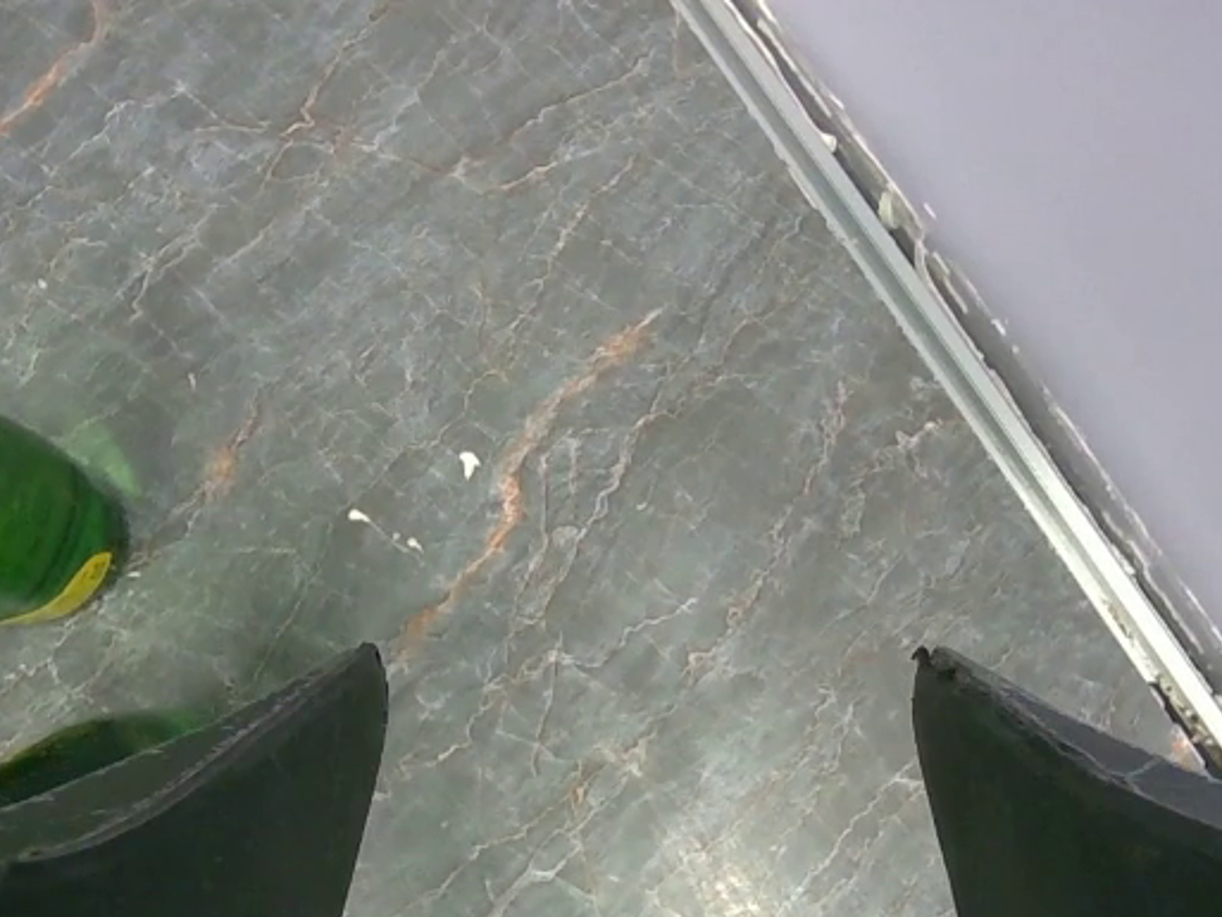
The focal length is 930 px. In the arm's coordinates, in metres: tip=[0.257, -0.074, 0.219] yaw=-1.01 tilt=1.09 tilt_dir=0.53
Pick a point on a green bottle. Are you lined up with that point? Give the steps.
Green bottle: at (8, 537)
Spot straight below the gripper: (617, 728)
Gap right in the picture: about -0.185 m
Gap up in the picture: about 0.053 m
Picture right, in the arm's axes = (cos(yaw), sin(yaw)) = (cos(-1.01), sin(-1.01)) = (0.532, -0.847)
Picture up, in the arm's axes = (-sin(yaw), cos(yaw)) = (0.847, 0.532)
Move = gap right * picture right + gap up * picture up = -0.185 * (0.532, -0.847) + 0.053 * (0.847, 0.532) = (-0.054, 0.185) m
Target = tip + move = (0.257, -0.074) + (-0.054, 0.185) = (0.203, 0.111) m
Length of the move = sqrt((-0.054)^2 + 0.185^2) = 0.193 m
Lined up (within 0.02 m)? 0.193 >= 0.02, so no
